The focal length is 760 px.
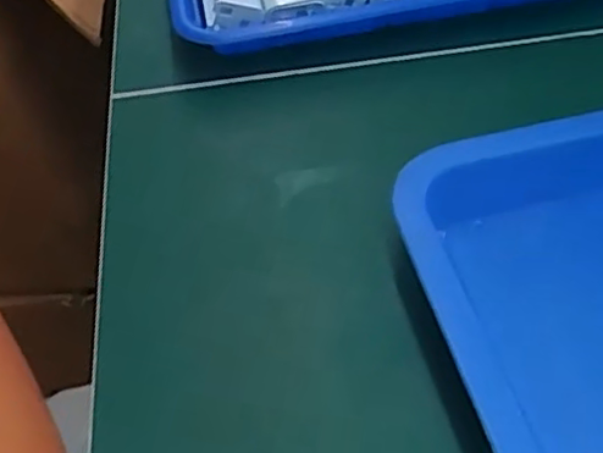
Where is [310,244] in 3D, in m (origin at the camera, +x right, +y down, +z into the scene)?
(0.004, 0.008, 0.356)

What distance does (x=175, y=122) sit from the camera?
16.22 inches

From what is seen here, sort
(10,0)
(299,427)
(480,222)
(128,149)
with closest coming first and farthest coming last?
(299,427) → (480,222) → (128,149) → (10,0)

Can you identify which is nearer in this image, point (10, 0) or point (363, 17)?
point (363, 17)

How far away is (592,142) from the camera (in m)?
0.348

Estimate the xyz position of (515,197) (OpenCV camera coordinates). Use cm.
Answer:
(9.8, -1.4, 34.9)

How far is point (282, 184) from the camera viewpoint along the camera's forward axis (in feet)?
1.250

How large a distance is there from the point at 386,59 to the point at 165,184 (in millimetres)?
150

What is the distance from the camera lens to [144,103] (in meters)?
0.423

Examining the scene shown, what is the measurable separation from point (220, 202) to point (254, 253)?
0.037 metres

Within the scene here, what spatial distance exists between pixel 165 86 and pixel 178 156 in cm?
6.0

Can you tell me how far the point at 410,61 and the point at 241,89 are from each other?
0.100 metres

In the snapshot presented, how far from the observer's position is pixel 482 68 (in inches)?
17.43

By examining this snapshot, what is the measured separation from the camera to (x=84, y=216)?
25.02 inches

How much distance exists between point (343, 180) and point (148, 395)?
0.142 metres

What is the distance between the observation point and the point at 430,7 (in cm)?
43.2

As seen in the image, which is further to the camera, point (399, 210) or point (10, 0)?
point (10, 0)

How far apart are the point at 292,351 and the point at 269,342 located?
1.0cm

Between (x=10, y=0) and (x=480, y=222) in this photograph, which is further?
(x=10, y=0)

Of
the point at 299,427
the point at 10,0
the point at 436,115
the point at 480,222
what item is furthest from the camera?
the point at 10,0

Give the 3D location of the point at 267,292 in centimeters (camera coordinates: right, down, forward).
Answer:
(-1.5, 2.8, 33.9)

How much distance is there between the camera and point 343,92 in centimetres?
42.7

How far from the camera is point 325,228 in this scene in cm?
36.1
